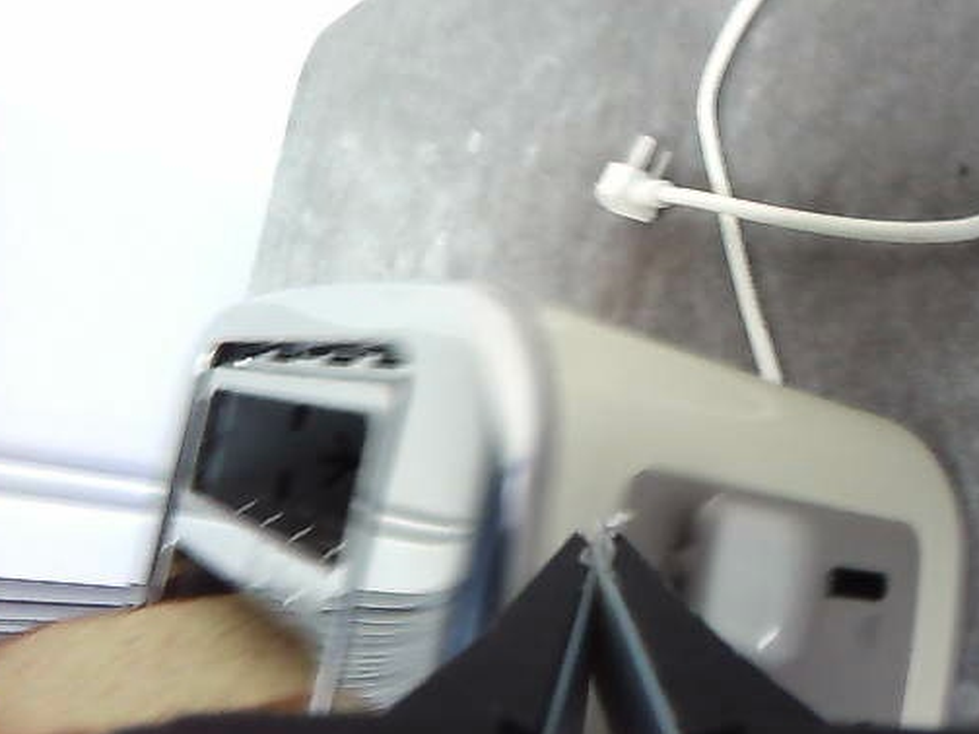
Query: How far would my fingertips travel in a straight line to get to the toaster @ (399,443) (inches)?
Result: 3.1
Query: How far left or right of the fingertips is the bread @ (88,676) (inches)?
Result: left: 5.0
Query: Tell me whether the bread @ (88,676) is above or below the gripper axis in the wrist view, and how far. Use inches.
Result: down: 2.8
Query: tcp to the bread @ (88,676) along the approach axis, how far
Use inches.
Result: 2.3
